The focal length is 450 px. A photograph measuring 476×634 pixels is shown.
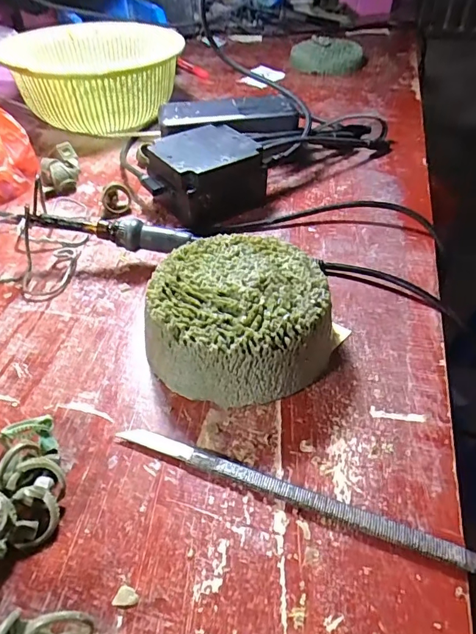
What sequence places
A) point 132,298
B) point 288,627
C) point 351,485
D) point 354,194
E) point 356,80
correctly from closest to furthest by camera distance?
point 288,627, point 351,485, point 132,298, point 354,194, point 356,80

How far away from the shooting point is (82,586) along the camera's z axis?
0.183 metres

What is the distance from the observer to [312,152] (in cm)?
46.3

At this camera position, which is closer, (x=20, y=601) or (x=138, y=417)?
(x=20, y=601)

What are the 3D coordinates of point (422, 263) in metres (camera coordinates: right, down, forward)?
(0.135, -0.039, 0.331)

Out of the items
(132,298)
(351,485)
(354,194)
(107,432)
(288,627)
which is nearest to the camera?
(288,627)

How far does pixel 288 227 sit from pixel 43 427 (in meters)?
0.236

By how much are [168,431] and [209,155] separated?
8.83 inches

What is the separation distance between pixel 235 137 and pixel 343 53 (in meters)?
0.371

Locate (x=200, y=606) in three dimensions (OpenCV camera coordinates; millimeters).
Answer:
(-15, 113, 177)

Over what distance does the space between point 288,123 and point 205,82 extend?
284 millimetres

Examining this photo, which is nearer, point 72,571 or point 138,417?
point 72,571

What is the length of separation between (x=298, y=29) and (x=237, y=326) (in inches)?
29.14

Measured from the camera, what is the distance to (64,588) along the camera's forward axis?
183 mm

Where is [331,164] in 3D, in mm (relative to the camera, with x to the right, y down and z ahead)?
(92, -150, 448)

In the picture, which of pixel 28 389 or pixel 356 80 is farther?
pixel 356 80

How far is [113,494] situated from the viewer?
0.695 feet

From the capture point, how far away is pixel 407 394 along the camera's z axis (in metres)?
0.247

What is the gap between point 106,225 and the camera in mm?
320

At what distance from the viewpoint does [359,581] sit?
0.182 m

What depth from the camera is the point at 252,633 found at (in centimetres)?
17.0

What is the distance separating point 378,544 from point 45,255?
300 millimetres

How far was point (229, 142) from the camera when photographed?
1.231 feet
